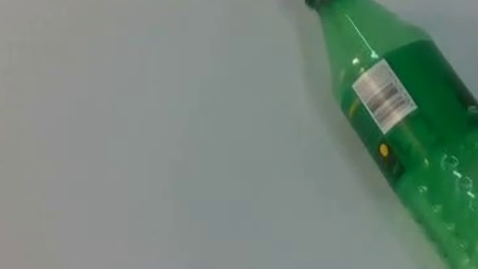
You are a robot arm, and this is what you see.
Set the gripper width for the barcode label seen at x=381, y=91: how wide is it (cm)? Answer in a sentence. A gripper closing on the barcode label seen at x=381, y=91 needs an opening of about 2.0 centimeters.
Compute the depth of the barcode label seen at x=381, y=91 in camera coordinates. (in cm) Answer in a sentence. From the lens, the barcode label seen at x=381, y=91 is about 38.5 centimeters away.
